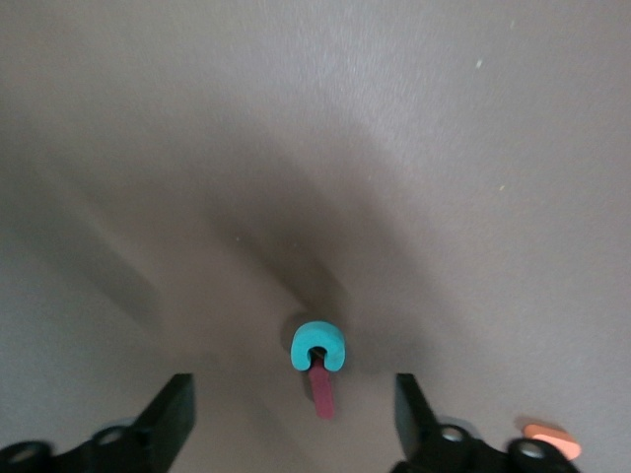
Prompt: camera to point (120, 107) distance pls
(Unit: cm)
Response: 15 centimeters

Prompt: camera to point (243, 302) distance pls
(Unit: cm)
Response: 17 centimeters

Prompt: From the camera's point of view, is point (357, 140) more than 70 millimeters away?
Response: yes

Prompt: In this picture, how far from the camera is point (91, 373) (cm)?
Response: 18 centimeters

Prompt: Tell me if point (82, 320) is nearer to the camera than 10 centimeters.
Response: no

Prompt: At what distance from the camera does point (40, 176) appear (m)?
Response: 0.16 meters

